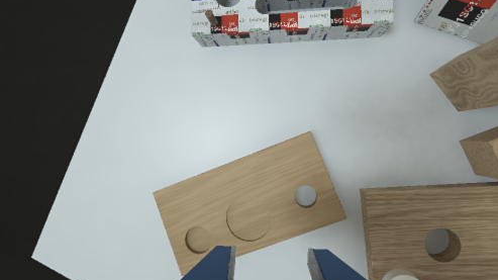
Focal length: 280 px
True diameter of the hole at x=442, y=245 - 2.8 cm
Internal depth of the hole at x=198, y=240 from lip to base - 0.6 cm
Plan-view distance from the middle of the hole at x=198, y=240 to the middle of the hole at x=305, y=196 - 11.1 cm
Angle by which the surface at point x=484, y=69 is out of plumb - 0 deg
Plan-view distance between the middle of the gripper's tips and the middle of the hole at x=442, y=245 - 14.1 cm
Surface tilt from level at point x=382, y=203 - 0 deg
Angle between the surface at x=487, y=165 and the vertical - 0 deg
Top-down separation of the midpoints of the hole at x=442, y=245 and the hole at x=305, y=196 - 11.6 cm
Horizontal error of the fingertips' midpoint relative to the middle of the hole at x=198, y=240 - 8.9 cm
